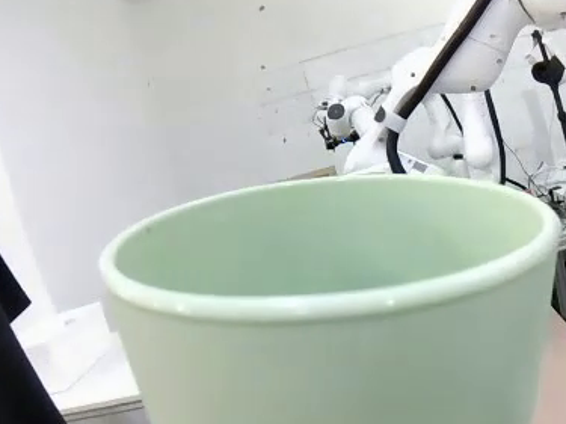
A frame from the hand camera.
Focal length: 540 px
Query: So how far away from us is pixel (159,21) in this picture in m?
Result: 3.63
Query: what is distance of pixel (495,382) to the camera
Report lengths in m.
Result: 0.07
Query: For the log: distance between pixel (230,418) and pixel (2,23) in m?
Result: 2.48
